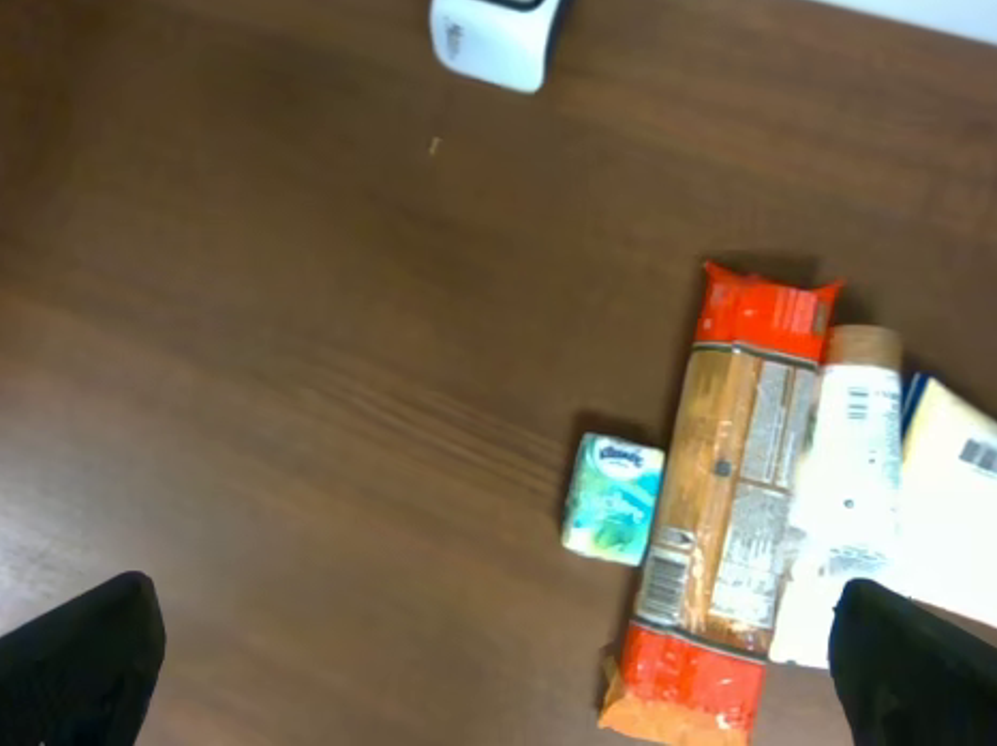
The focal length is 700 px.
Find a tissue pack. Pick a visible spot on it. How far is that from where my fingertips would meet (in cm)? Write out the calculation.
Where the fingertips would meet: pixel (493, 613), depth ≈ 9.5 cm
Tissue pack: pixel (612, 496), depth ≈ 44.8 cm
Ahead = object depth - fingertip depth = 44.8 - 9.5 = 35.3 cm
Right of the fingertips ≈ 7.7 cm
Down from the fingertips ≈ 5.4 cm
Total distance = √(ahead² + right² + down²) = √(35.3² + 7.7² + 5.4²) = 36.5 cm
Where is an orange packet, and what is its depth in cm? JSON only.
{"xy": [726, 520], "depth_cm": 42.6}
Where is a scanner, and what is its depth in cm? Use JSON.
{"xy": [499, 28], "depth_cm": 48.9}
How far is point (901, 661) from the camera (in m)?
0.079
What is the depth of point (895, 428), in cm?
42.2
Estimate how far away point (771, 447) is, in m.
0.429
